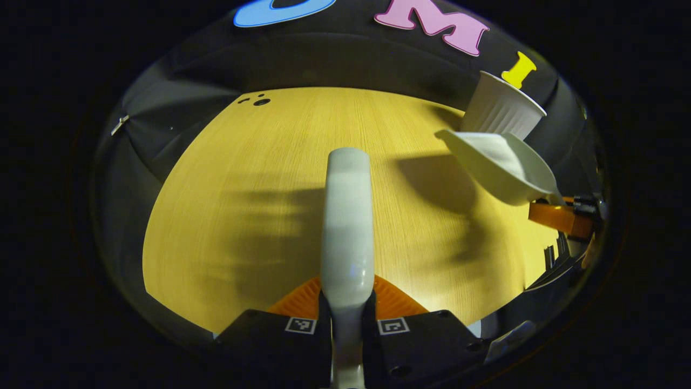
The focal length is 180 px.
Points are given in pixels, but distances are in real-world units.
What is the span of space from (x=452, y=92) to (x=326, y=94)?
451mm

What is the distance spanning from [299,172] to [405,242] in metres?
0.191

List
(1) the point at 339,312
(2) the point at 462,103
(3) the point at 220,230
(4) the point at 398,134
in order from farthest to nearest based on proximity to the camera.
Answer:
(2) the point at 462,103 > (4) the point at 398,134 > (3) the point at 220,230 > (1) the point at 339,312

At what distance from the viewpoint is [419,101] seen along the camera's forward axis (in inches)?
18.33

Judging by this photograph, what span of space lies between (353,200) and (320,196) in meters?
0.120

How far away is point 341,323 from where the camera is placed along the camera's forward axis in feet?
0.289

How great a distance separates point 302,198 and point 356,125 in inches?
8.68

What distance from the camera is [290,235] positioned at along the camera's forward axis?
203mm

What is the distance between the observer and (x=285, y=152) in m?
0.279

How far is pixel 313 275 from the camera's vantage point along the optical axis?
0.180 m

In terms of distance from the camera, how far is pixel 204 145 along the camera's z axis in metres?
0.287

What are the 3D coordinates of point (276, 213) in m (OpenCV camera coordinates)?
(-0.091, 0.024, 0.217)

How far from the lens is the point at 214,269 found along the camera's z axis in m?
0.164

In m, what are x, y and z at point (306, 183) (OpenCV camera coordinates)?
(-0.055, -0.023, 0.247)

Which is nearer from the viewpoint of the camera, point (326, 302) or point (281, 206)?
point (326, 302)

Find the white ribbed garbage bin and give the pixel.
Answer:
(502,111)

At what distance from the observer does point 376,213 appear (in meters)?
0.231

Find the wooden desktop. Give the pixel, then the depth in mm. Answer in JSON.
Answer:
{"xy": [259, 178], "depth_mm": 246}

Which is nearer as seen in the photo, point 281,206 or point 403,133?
point 281,206

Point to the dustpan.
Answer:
(499, 165)

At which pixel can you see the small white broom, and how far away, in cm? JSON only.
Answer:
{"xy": [348, 216], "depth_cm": 11.8}
